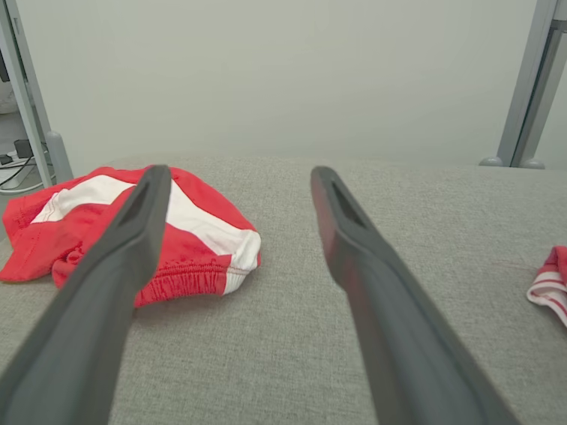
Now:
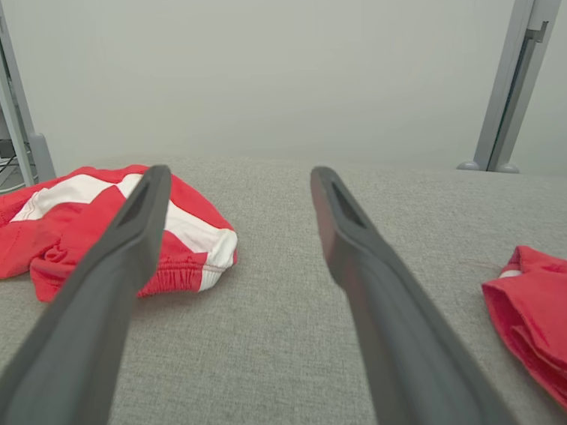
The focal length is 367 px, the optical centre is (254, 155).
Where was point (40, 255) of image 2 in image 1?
[62, 258]
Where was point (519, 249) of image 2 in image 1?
[556, 250]
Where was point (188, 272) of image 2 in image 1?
[212, 275]
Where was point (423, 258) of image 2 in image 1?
[453, 259]
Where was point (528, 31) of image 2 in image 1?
[553, 21]
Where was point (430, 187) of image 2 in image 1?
[457, 185]
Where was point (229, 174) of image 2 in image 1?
[248, 173]
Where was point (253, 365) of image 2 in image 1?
[281, 371]
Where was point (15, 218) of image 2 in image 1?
[35, 219]
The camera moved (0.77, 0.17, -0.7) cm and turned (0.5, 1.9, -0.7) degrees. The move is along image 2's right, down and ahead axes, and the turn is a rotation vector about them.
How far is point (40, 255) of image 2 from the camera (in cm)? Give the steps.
Same point in image 1: (62, 258)
Lens distortion: small
Corrected for the turn = (62, 258) rotated by (-0.5, -1.9, 0.7) degrees = (44, 261)
Shift in y = 261 - 255 = 6 px, too small to triangulate
Estimated depth ≈ 26.3 cm
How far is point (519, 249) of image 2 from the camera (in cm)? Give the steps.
Same point in image 1: (556, 250)
Lens distortion: too large to triangulate
Estimated depth ≈ 24.7 cm
